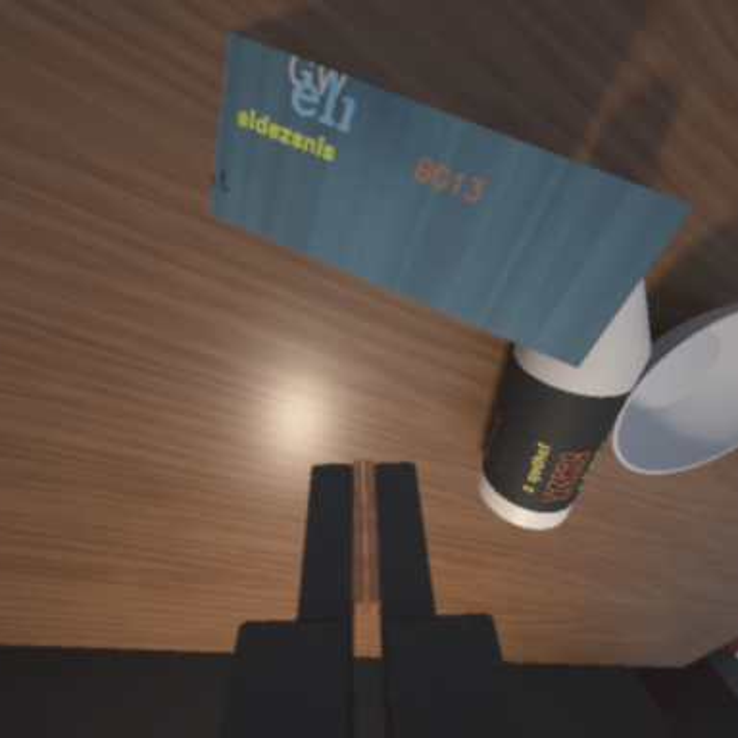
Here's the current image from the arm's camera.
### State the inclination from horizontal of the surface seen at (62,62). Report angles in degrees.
0

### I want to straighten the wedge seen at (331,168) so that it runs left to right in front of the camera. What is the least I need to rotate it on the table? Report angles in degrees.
19

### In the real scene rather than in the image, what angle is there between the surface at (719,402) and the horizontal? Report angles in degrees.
39

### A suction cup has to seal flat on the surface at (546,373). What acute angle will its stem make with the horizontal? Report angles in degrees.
30

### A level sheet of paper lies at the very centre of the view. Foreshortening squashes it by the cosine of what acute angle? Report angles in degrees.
35

